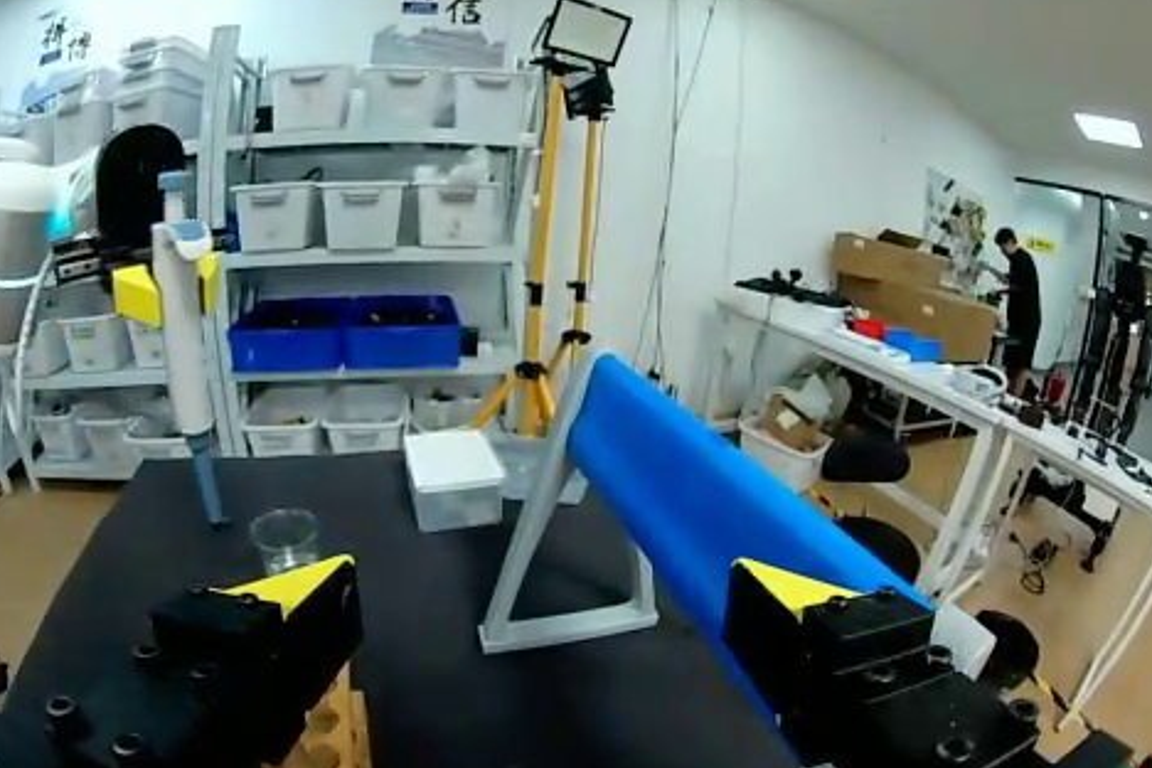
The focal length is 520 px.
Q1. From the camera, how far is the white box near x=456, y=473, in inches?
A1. ~22.7 inches.

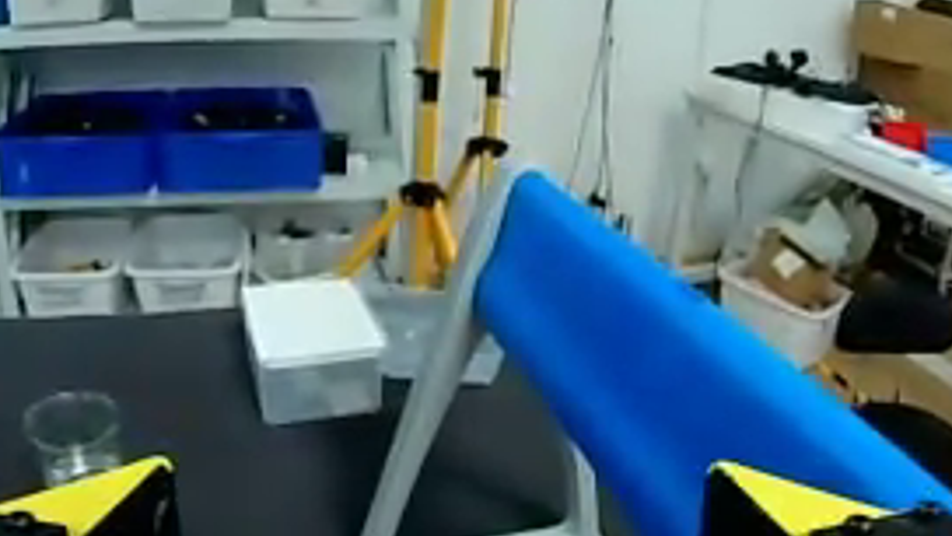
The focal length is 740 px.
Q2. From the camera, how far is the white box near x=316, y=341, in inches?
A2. ~22.7 inches.

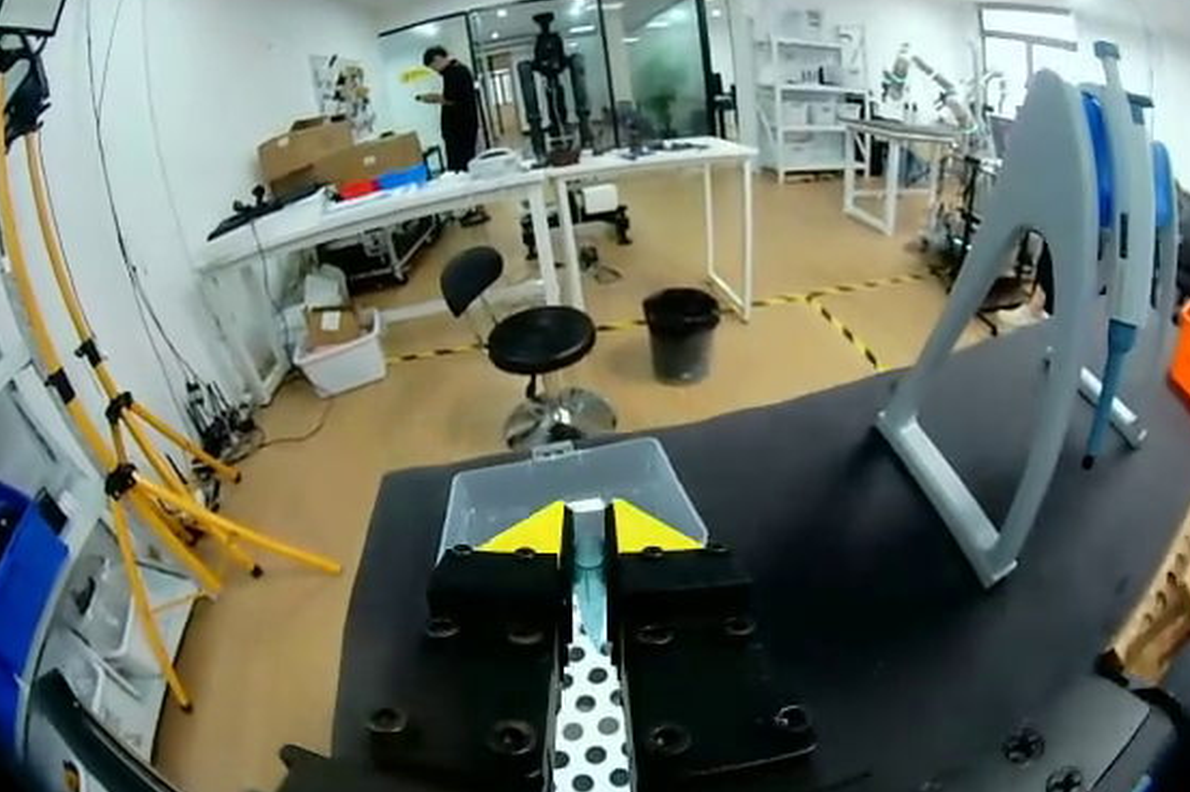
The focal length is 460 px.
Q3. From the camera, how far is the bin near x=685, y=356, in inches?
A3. ~60.4 inches.

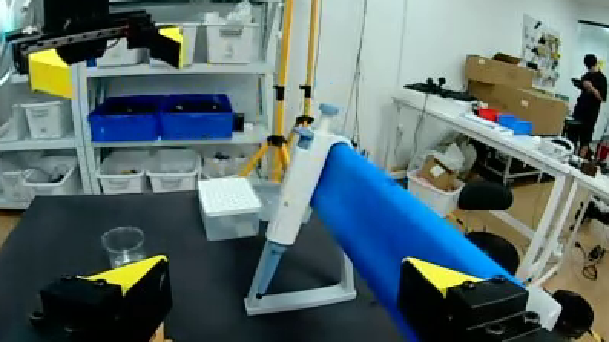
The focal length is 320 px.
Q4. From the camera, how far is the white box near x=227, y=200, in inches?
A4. ~23.3 inches.

